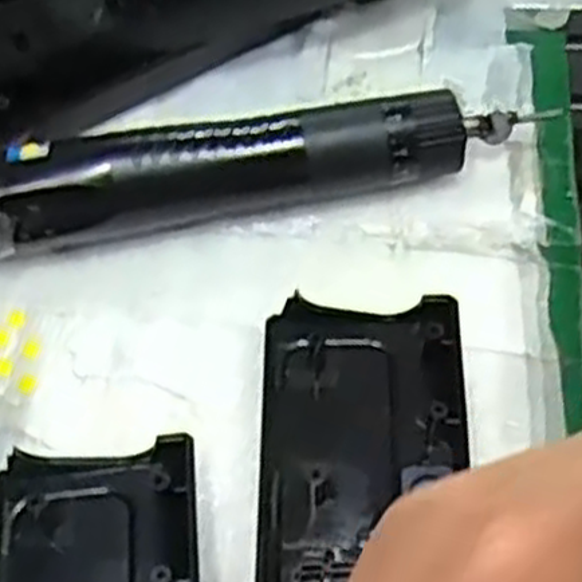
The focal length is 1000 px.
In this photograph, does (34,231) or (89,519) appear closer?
(89,519)

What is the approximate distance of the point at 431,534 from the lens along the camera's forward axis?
0.194 m

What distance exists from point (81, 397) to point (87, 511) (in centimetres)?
4.4

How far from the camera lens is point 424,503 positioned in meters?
0.212

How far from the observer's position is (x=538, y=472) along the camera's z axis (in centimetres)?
21.3

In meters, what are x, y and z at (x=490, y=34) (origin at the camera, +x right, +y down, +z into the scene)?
(0.089, -0.115, 0.449)

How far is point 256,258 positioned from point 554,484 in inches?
8.04

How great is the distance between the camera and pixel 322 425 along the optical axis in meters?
0.349

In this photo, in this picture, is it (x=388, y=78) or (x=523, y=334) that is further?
(x=388, y=78)

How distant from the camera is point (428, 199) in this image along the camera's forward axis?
0.399m

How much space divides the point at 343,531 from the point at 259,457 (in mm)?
38

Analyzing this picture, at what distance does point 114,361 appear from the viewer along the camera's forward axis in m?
0.366

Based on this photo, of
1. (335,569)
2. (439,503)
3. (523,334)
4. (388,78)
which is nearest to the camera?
(439,503)

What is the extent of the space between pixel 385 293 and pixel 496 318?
0.141ft

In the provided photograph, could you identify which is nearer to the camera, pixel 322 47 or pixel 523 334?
pixel 523 334

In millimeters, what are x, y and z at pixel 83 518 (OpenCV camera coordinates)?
(-68, 75, 334)

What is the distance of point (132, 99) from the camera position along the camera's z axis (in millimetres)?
437

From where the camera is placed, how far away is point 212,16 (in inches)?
16.80

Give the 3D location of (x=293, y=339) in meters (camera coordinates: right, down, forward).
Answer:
(0.001, 0.018, 0.360)

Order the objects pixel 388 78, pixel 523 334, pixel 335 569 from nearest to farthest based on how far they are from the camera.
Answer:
pixel 335 569
pixel 523 334
pixel 388 78

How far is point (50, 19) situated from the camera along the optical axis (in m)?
0.438

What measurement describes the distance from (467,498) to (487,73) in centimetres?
27.6

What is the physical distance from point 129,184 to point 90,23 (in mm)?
102
